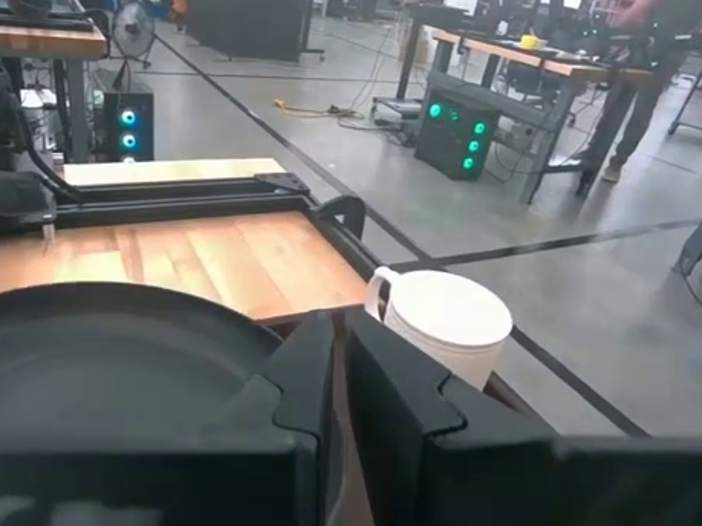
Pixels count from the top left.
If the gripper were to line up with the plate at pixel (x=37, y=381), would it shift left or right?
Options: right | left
left
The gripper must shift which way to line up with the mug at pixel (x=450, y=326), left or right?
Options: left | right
right
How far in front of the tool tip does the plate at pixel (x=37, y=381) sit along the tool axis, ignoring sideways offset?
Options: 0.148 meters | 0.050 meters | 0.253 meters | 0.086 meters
0.148 meters
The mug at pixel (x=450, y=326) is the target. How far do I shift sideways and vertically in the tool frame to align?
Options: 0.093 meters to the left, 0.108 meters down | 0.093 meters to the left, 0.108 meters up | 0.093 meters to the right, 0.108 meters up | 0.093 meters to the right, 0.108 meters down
0.093 meters to the right, 0.108 meters down
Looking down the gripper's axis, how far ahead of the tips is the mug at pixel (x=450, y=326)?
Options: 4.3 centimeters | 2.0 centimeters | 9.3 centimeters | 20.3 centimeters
20.3 centimeters
